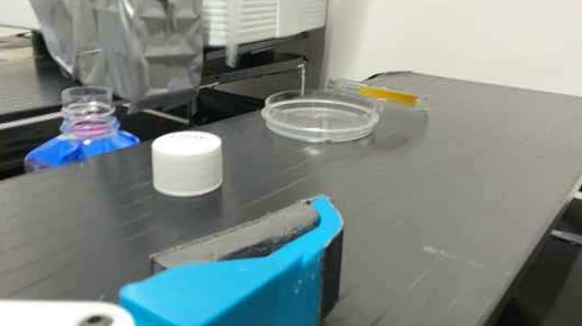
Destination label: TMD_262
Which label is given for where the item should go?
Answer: The destination label is TMD_262.
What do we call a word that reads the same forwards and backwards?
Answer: A palindrome
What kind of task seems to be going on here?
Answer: Handling lab items, perhaps capping a bottle
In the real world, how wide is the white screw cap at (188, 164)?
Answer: 39mm
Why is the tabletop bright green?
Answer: The tabletop isn't green; it is dark grey or black.
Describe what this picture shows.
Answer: A blue and grey gripper part is in front of a dark tabletop holding a white cap and a clear round dish, with a blue bottle with an open neck at the left.
